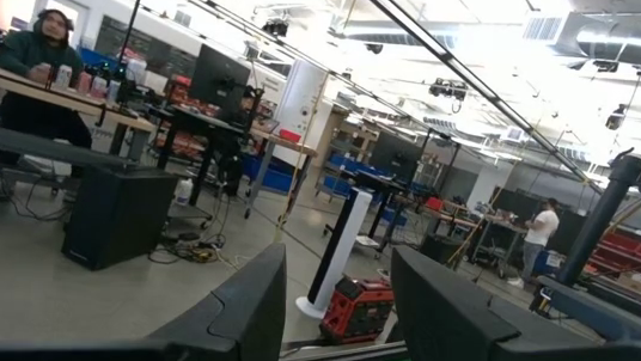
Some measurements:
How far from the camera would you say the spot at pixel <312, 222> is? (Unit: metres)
4.340 m or so.
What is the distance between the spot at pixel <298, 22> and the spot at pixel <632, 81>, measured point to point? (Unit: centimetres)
Around 351.5 cm, point to point.
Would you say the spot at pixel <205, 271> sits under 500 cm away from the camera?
yep
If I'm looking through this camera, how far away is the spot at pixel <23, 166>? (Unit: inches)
It's 95.6 in away.
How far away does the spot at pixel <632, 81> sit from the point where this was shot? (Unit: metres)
About 3.744 m.
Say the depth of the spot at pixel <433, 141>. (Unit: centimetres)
It's about 495.9 cm away.
